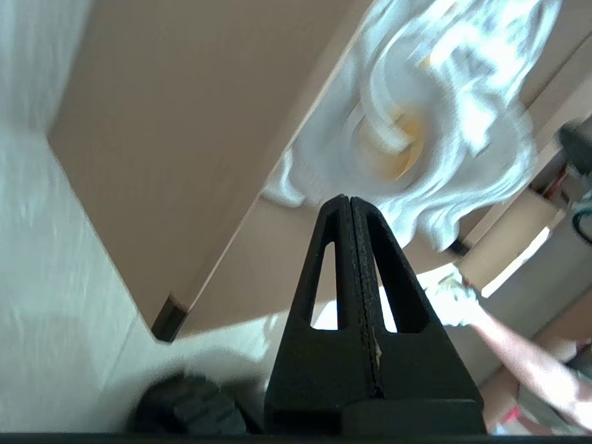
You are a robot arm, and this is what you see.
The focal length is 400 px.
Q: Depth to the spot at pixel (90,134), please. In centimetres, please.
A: Around 17.4 centimetres.
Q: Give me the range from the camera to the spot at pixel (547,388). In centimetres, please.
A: Roughly 98.3 centimetres.
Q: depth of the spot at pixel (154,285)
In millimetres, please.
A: Its depth is about 140 millimetres.
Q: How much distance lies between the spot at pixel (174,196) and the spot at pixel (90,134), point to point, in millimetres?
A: Best guess: 64 millimetres.
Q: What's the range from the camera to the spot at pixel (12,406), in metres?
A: I'd say 0.309 metres.
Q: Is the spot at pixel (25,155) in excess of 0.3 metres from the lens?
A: nope
